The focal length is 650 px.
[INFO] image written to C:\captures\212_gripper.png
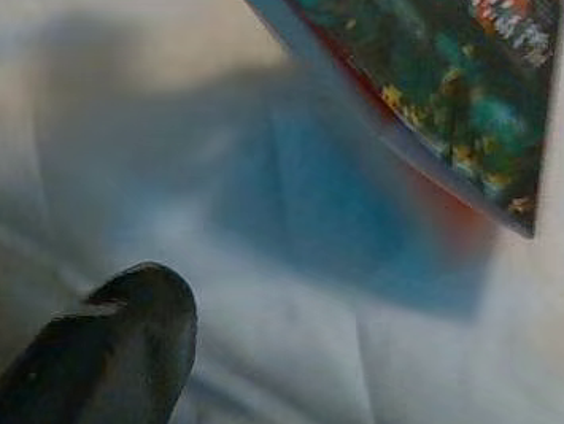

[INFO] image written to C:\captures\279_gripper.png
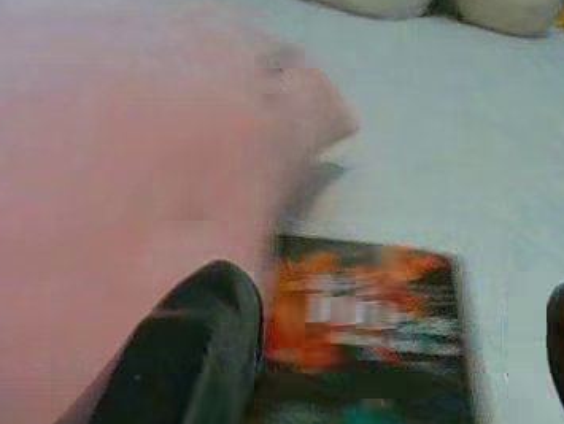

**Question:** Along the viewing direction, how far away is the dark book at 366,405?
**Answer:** 10.2 inches.

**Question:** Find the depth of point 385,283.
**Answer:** 13.0 inches.

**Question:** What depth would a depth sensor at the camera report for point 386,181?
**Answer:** 18.2 inches.

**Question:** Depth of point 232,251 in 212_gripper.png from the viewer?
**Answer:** 11.8 inches.

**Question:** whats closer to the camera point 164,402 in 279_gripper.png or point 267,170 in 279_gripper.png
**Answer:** Point 164,402 in 279_gripper.png.

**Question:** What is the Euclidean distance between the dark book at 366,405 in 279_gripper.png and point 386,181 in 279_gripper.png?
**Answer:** 9.1 inches.

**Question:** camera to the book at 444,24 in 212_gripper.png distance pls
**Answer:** 10.2 inches.

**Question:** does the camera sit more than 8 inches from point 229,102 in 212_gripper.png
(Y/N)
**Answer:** Y.

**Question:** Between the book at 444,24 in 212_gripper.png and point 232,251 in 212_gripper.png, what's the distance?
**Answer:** 5.3 inches.

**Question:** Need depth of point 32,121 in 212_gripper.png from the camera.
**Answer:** 12.6 inches.

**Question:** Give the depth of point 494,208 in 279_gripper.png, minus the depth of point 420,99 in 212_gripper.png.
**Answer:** 8.4 inches.

